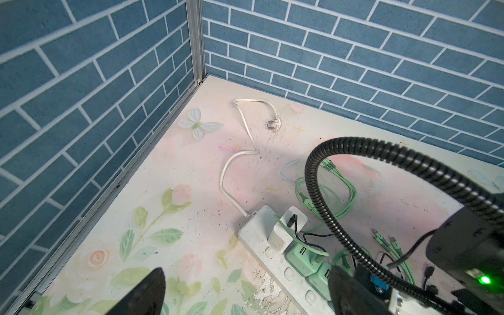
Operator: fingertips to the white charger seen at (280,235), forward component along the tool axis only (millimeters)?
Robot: 131
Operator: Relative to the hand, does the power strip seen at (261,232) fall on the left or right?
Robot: right
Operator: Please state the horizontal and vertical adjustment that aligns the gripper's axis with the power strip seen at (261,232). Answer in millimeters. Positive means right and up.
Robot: 33, -152
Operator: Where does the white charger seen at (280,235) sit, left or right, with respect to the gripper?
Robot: right
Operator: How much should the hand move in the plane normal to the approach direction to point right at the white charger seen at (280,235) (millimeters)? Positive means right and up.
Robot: 54, -106
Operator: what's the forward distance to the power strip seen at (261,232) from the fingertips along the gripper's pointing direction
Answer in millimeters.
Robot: 184
